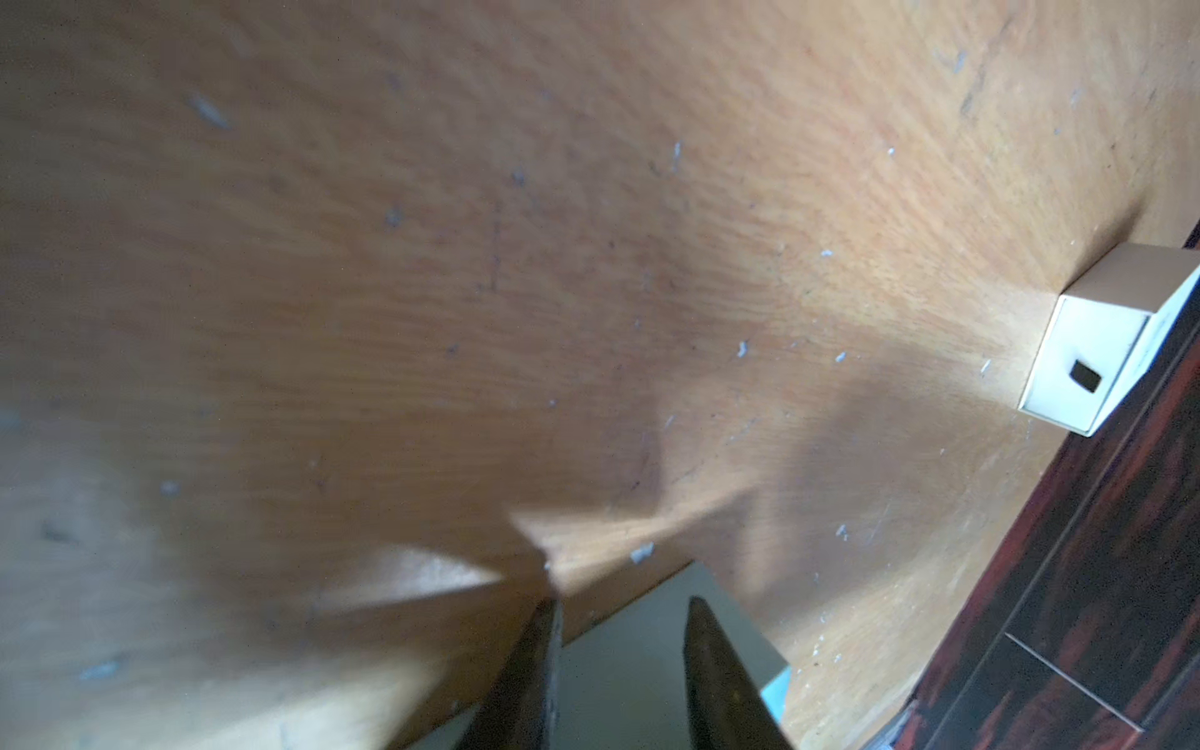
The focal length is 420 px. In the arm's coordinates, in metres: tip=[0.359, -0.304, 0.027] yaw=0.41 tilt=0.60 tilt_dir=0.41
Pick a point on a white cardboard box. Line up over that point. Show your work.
White cardboard box: at (1106, 342)
Where the gripper would land: (581, 574)
Error right in the picture ~ 0.319 m
Error up in the picture ~ -0.001 m
Picture right, in the arm's axes = (cos(yaw), sin(yaw)) = (cos(0.41), sin(0.41)) = (0.917, 0.399)
Picture up, in the arm's axes = (-sin(yaw), cos(yaw)) = (-0.399, 0.917)
Move = error right * picture right + error up * picture up = 0.319 * (0.917, 0.399) + (-0.001) * (-0.399, 0.917) = (0.293, 0.126) m
New position = tip + move = (0.359, -0.304) + (0.293, 0.126) = (0.652, -0.178) m
Length of the move = sqrt(0.293**2 + 0.126**2) = 0.319 m
Lined up to begin with (within 0.02 m)? 0.319 >= 0.02, so no
